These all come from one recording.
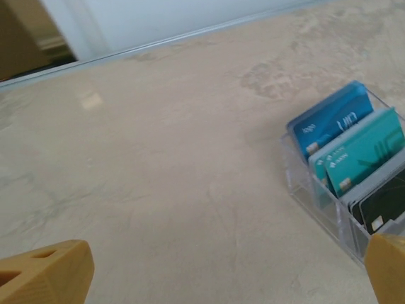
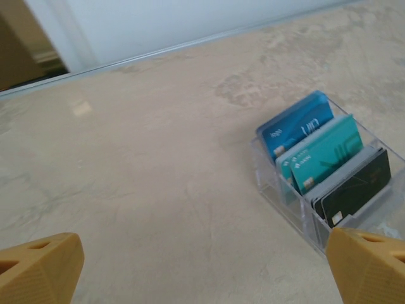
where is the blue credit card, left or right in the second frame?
right
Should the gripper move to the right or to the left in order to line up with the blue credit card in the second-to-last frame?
right
